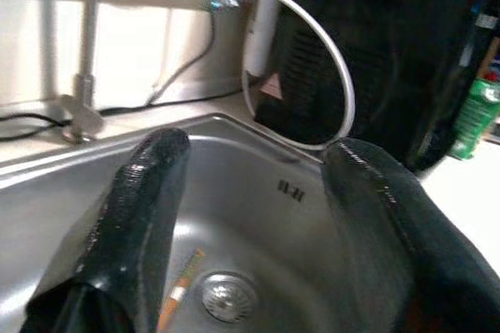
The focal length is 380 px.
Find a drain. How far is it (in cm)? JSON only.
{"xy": [229, 299], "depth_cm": 57.5}
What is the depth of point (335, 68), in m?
0.597
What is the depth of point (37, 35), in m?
0.490
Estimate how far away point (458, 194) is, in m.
0.613
